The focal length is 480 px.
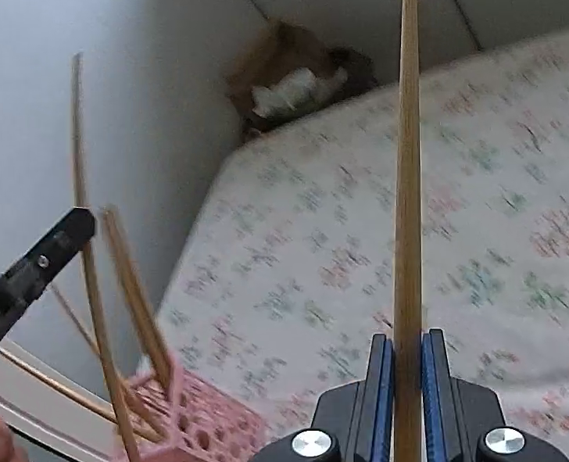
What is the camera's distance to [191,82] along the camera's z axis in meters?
0.849

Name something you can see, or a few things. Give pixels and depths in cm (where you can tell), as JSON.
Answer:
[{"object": "brown bag", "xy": [291, 68]}, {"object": "pink slotted utensil holder", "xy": [213, 431], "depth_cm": 33.0}]

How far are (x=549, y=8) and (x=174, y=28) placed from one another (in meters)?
0.705

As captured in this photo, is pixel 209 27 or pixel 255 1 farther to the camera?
pixel 255 1

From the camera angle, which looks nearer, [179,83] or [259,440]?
[259,440]

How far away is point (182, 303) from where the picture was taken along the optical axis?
57.0cm

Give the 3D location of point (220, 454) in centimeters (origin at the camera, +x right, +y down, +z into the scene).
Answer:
(-5.3, 15.9, 32.3)

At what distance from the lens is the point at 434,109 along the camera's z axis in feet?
1.602

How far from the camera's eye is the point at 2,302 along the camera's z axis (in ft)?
0.528

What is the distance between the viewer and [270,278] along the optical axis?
495 mm

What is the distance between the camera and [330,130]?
23.80 inches

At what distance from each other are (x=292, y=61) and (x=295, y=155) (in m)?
0.358

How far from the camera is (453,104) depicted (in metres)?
0.473

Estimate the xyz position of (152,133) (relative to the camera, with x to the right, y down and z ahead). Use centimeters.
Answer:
(-22.5, -15.8, 77.4)

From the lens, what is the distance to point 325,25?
3.193 feet

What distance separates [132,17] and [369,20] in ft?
1.566

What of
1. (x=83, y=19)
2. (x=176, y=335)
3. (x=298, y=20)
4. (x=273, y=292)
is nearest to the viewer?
(x=273, y=292)

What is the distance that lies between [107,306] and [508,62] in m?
0.608
